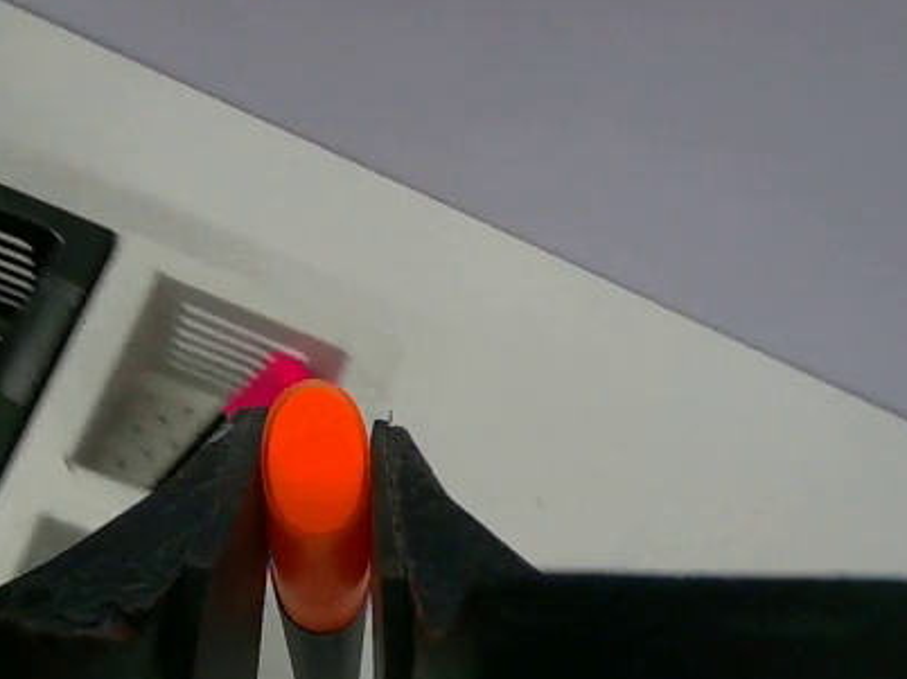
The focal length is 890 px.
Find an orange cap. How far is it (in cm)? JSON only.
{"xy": [314, 445], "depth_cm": 12.0}
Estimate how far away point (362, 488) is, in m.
0.119
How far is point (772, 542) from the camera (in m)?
0.491
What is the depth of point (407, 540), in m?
0.093
